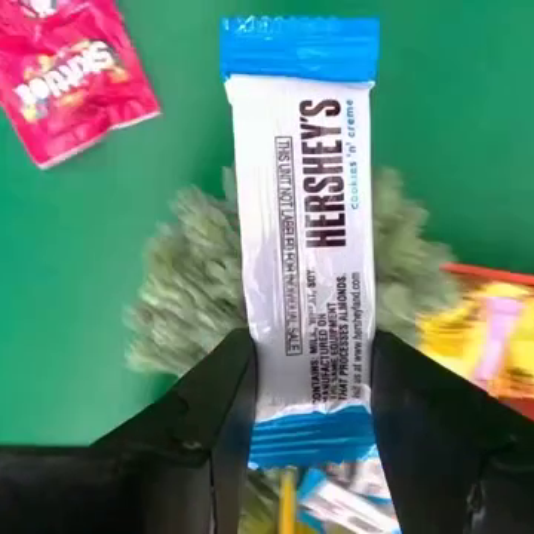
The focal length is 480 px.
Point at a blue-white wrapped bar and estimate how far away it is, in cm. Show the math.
Position in the image: (304, 239)
Endpoints: (241, 241), (373, 241)
Size in the image = 373 - 241 = 132 px
Real size ~ 2.7 cm
Depth = focal length * real size / size in the image = 480 * 2.7 / 132 = 9.8 cm
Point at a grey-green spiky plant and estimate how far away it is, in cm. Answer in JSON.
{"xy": [183, 289], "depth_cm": 20.4}
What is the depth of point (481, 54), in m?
0.292
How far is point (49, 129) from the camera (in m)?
0.280
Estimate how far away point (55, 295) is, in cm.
32.0
